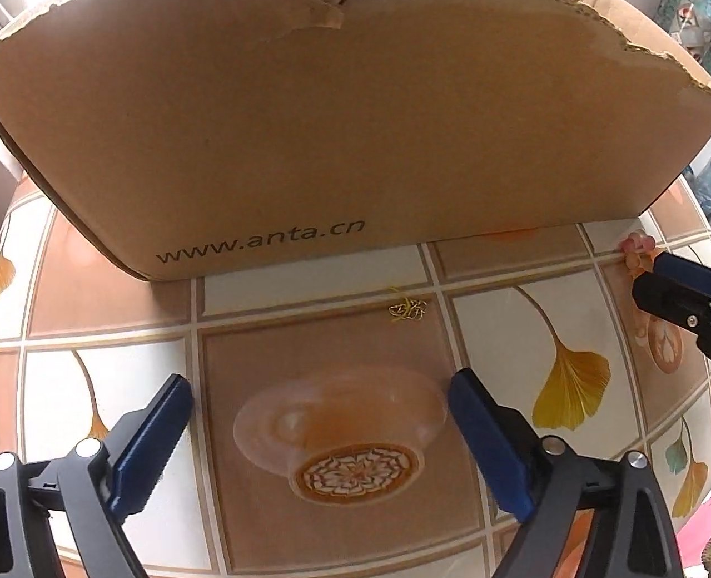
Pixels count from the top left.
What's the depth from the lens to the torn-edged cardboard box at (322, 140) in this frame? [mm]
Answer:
77 mm
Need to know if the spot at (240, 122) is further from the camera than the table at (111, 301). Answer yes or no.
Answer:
no
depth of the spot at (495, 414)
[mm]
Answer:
84 mm
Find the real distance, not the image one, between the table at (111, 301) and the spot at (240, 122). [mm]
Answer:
106 mm
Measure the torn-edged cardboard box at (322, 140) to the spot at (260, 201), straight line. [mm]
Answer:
28 mm
